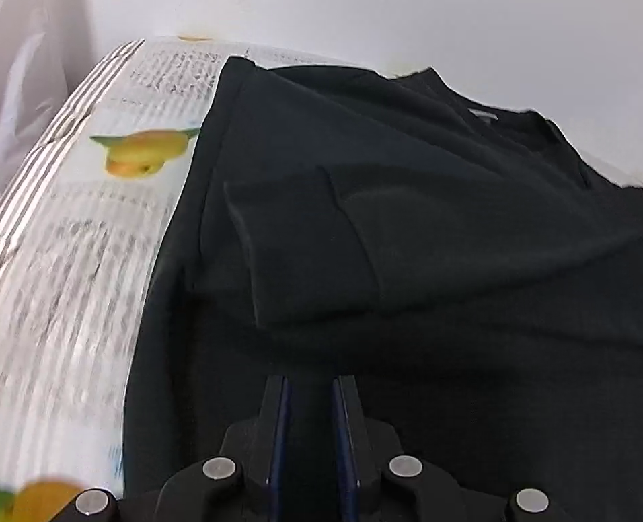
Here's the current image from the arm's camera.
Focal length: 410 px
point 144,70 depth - 0.332m.
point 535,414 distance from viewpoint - 0.204m.
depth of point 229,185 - 0.213m.
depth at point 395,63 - 0.445m.
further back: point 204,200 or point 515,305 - Point 515,305.
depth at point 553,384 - 0.222m.
